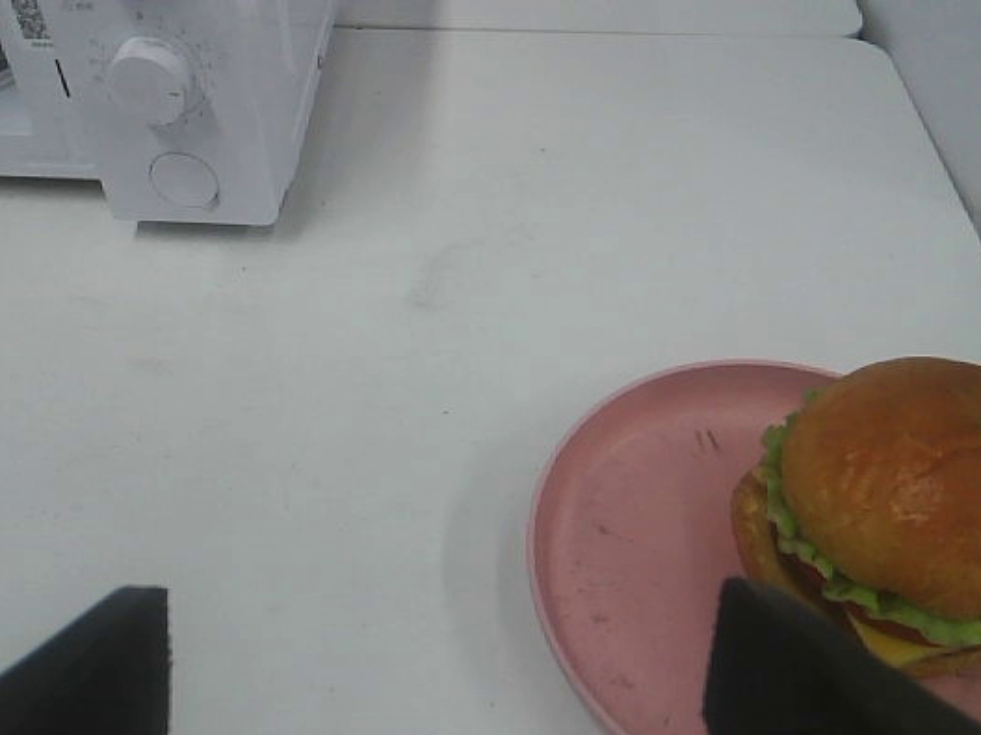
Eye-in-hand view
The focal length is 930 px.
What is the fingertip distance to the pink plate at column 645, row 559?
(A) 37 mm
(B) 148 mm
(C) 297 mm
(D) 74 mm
C
